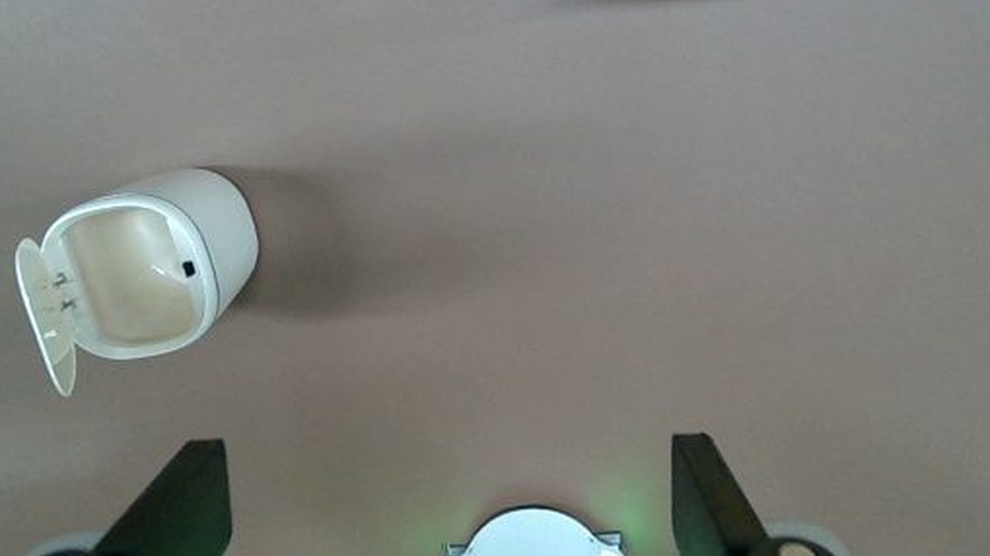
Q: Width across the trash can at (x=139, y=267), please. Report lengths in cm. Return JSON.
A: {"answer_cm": 13.2}
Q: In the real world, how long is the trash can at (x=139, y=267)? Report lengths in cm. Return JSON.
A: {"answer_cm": 20.2}
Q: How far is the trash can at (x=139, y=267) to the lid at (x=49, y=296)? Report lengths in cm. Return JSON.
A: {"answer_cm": 6.7}
